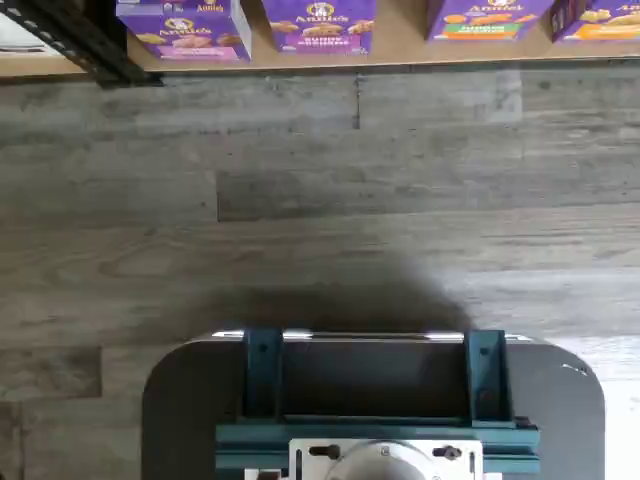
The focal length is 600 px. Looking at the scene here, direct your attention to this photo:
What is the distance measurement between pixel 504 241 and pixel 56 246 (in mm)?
734

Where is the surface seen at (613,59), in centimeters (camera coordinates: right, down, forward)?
(44.2, -29.6, 94.2)

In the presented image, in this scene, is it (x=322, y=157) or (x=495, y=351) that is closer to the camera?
(x=495, y=351)

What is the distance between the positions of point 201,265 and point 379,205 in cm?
30.9

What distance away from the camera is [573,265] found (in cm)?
97.8

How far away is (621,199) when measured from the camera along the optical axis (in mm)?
978

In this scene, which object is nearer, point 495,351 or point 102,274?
point 495,351

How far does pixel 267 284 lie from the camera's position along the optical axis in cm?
98.9

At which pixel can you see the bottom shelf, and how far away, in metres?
(399, 45), 0.918 metres

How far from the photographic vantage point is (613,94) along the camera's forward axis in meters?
0.982

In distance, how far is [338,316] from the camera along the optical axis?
98.4 centimetres

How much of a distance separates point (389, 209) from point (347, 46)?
0.262 metres

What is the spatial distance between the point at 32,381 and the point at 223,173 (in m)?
0.461

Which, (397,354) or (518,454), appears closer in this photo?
(518,454)

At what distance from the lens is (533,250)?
0.980 meters

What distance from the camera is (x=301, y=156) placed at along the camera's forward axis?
990 mm

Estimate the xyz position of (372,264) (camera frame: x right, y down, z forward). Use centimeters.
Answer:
(7.2, 2.2, 98.4)

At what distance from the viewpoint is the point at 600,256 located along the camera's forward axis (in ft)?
3.207

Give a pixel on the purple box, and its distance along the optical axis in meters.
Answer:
(185, 29), 0.774 meters
